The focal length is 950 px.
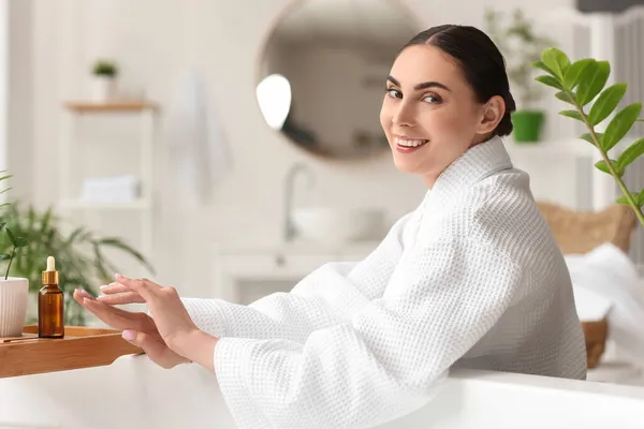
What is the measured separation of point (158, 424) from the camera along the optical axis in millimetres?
1404

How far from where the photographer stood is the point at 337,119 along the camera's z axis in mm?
4434

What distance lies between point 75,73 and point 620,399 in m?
4.08

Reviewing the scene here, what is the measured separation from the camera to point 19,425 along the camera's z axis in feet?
4.63

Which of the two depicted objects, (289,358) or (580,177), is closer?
(289,358)

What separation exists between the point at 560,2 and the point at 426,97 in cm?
319

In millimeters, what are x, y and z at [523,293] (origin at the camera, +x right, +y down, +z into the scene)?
(261, 102, 1237)

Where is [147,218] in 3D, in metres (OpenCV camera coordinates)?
(-0.81, 0.02, 4.44)

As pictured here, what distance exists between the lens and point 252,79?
455 centimetres

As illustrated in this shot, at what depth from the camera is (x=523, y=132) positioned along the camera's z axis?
398 cm

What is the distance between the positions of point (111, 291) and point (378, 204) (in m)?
3.16

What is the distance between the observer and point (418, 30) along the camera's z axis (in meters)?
4.41

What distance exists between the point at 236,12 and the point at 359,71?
2.21 feet

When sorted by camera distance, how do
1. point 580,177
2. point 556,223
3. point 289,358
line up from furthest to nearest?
point 580,177
point 556,223
point 289,358

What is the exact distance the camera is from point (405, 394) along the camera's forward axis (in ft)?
3.71

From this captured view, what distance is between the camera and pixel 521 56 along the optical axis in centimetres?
414

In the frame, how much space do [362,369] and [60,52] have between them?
12.8 feet

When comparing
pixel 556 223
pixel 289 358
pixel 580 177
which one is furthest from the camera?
pixel 580 177

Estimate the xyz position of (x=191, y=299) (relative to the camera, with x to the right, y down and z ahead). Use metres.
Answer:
(-0.20, 0.13, 1.45)

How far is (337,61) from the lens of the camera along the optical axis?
445 cm

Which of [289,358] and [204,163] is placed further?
[204,163]

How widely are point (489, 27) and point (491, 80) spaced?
9.79 ft

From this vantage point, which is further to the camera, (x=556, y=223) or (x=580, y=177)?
(x=580, y=177)
